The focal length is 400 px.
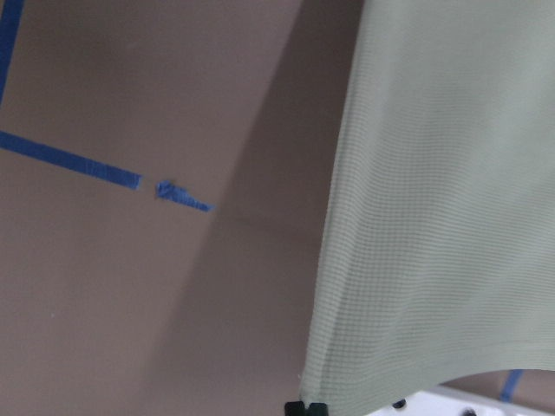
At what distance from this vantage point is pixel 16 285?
25.3cm

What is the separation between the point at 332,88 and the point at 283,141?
0.044 meters

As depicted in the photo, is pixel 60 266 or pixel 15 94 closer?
pixel 15 94

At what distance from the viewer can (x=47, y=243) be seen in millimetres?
249

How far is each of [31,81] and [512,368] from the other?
1.162ft

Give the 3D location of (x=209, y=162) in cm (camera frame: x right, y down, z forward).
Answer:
(-4.2, -2.9, 24.8)

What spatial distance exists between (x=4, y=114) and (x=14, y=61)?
1.22 inches

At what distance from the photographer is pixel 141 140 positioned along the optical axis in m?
0.242

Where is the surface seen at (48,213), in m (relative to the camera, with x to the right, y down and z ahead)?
(-0.140, 0.002, 0.245)

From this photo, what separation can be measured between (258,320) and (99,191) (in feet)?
0.433

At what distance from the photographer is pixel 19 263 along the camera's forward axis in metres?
0.250

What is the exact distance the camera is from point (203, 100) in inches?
9.47

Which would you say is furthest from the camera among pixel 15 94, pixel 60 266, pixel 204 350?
pixel 204 350

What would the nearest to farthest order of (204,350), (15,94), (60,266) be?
(15,94), (60,266), (204,350)

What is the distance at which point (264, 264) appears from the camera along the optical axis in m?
0.264

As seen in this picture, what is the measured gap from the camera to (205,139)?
245mm

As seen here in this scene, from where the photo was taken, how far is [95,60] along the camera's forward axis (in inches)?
9.08

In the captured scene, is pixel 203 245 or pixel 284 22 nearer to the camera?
pixel 284 22

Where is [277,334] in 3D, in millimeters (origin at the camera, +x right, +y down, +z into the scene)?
(-1, 86, 277)

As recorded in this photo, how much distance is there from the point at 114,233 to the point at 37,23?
126 mm

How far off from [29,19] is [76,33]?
2.6 cm

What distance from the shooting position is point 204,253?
0.851ft

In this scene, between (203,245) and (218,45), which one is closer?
(218,45)
